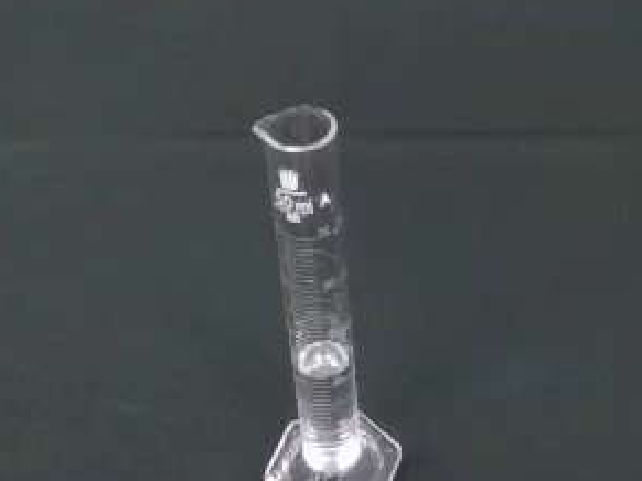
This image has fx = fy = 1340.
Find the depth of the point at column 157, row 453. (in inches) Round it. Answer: 25
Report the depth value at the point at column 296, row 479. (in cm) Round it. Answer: 62
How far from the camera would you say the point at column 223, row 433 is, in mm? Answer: 648
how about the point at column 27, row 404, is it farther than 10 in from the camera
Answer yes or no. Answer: yes
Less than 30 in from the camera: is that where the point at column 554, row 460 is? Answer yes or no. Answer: yes
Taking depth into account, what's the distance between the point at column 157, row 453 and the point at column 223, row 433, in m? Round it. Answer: 0.03
